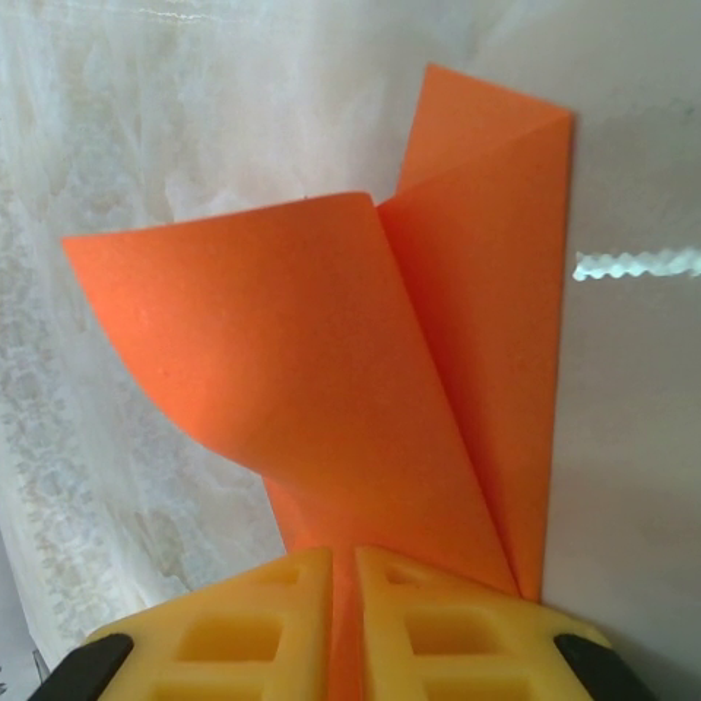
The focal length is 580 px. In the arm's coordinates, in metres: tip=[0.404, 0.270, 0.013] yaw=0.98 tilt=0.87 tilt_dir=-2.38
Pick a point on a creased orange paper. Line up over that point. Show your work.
Creased orange paper: at (314, 365)
Going straight down, the gripper lands at: (366, 563)
Error right in the image ~ 0.005 m, ignoring height (the point only appears left of the landing spot because of the viewpoint)
Error up in the image ~ 0.039 m
Image right, in the arm's axes = (cos(yaw), sin(yaw)) = (cos(0.98), sin(0.98)) = (0.557, 0.830)
Image up, in the arm's axes = (-sin(yaw), cos(yaw)) = (-0.830, 0.557)
Move = error right * image right + error up * image up = 0.005 * (0.557, 0.830) + 0.039 * (-0.830, 0.557) = (-0.030, 0.026) m
Target = tip + move = (0.404, 0.270) + (-0.030, 0.026) = (0.374, 0.296) m
Distance to move = sqrt((-0.030)**2 + 0.026**2) = 0.040 m
Lined up already (within 0.02 m)? 0.040 >= 0.02, so no
